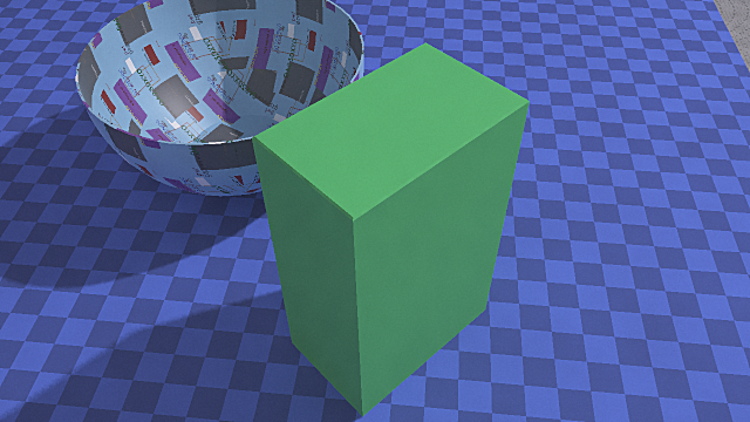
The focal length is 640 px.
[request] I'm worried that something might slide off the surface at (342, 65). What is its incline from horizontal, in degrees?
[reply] 69
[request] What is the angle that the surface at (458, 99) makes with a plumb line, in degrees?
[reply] 90
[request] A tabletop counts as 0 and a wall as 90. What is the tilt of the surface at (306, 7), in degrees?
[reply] 85
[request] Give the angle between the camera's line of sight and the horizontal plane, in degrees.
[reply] 47
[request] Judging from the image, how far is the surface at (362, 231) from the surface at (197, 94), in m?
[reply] 0.302
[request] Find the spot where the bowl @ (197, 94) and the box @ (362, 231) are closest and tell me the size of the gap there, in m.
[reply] 0.060
